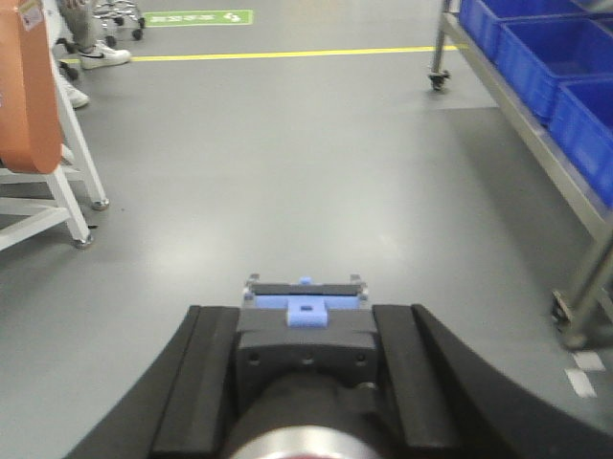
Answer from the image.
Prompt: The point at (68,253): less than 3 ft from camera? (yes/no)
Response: No.

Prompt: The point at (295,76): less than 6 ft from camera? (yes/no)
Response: No.

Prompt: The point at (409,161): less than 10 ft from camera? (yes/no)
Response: Yes.

